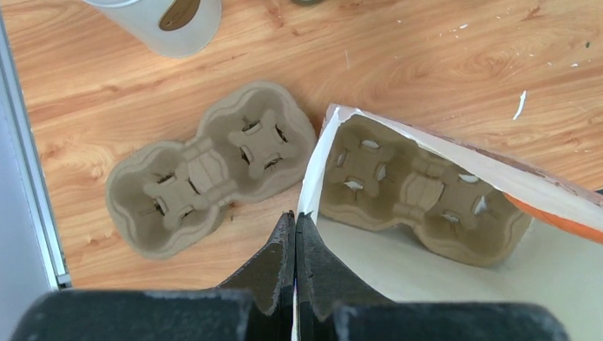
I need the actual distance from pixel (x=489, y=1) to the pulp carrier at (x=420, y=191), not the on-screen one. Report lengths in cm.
I'd say 23.2 centimeters.
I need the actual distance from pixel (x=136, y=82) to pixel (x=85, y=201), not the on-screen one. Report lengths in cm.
I'd say 15.5 centimeters.
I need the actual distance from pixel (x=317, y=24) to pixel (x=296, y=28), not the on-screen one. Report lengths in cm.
I'd say 2.4 centimeters.
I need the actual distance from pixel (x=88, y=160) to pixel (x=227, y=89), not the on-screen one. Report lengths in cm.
I'd say 18.9 centimeters.
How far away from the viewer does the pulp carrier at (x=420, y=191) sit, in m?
Approximately 0.361 meters.
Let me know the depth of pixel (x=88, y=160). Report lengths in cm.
Approximately 44.6 centimeters.
